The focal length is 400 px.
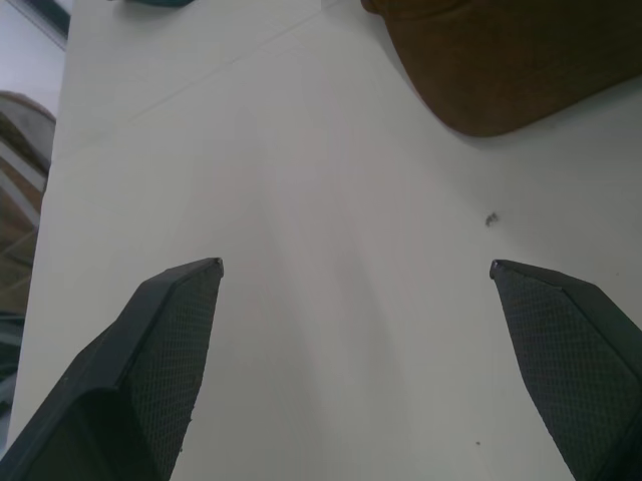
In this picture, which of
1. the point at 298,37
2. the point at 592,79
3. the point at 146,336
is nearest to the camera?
the point at 146,336

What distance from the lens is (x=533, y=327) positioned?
0.276 feet

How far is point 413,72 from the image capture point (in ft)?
0.84

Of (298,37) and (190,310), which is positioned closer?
(190,310)

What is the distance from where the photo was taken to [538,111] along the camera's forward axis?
22.1cm

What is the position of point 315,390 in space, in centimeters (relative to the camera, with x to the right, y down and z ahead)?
(-0.3, 7.8, 20.5)

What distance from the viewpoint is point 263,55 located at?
14.08 inches

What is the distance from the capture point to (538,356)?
0.08 metres

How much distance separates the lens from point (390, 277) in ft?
0.72

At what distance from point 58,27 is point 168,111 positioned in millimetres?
824

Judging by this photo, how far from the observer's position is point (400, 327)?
0.20m

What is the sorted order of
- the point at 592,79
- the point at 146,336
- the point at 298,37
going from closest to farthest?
the point at 146,336, the point at 592,79, the point at 298,37

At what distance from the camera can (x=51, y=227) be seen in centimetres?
37.0

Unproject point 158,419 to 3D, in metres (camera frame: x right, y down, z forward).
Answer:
(-0.027, 0.030, 0.065)

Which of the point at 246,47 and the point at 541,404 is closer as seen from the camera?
the point at 541,404

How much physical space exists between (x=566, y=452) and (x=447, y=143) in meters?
0.20

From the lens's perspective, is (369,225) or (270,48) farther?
(270,48)

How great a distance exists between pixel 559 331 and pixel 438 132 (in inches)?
7.71

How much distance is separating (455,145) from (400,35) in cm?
8.9

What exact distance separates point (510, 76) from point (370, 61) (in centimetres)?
11.3

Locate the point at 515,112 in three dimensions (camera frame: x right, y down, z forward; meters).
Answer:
(0.111, -0.074, 0.224)

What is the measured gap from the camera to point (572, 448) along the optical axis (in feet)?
0.23

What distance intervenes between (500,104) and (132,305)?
0.23m
